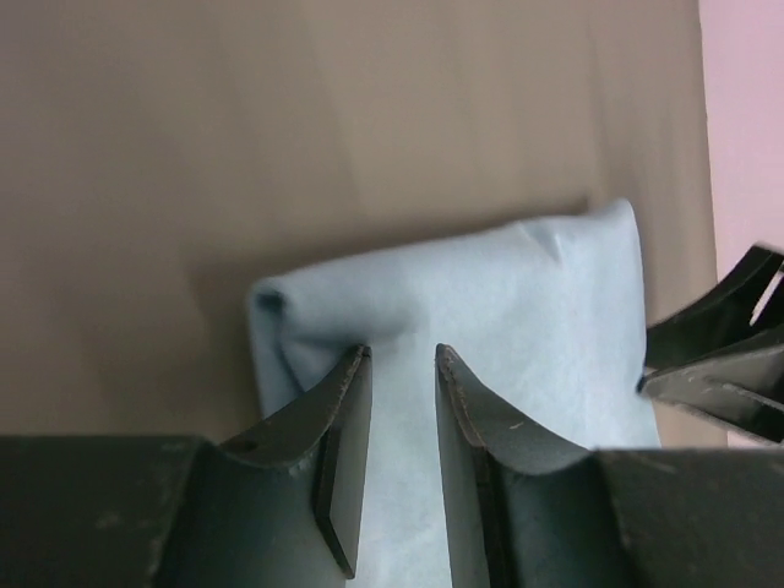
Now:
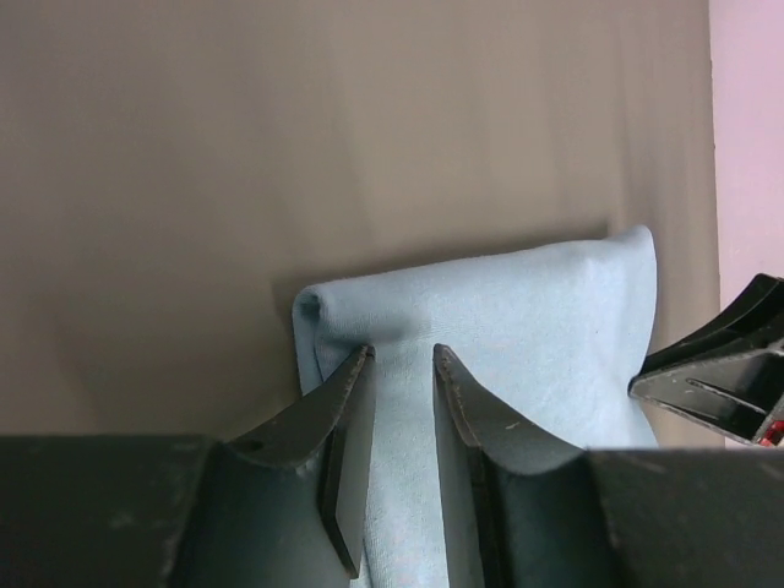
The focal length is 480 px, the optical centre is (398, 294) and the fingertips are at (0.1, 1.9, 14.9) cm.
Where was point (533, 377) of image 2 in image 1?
[506, 361]
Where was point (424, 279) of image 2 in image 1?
[391, 266]
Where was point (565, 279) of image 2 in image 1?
[539, 260]
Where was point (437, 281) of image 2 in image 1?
[405, 267]
